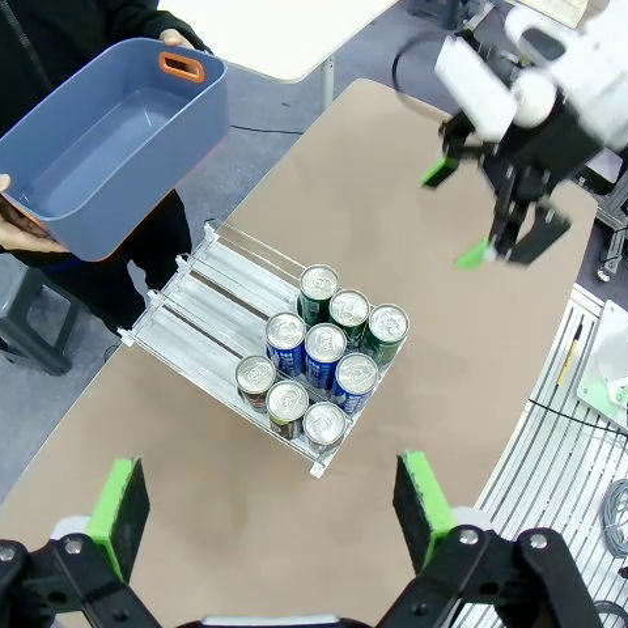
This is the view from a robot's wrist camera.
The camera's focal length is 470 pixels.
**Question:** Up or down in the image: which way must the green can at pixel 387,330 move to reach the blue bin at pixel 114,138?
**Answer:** up

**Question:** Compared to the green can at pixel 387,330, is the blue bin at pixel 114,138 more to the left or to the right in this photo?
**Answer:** left

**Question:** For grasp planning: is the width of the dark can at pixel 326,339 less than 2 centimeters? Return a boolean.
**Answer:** false

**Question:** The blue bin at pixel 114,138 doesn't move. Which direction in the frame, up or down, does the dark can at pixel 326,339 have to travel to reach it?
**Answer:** up

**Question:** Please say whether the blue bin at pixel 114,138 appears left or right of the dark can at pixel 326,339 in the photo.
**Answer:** left

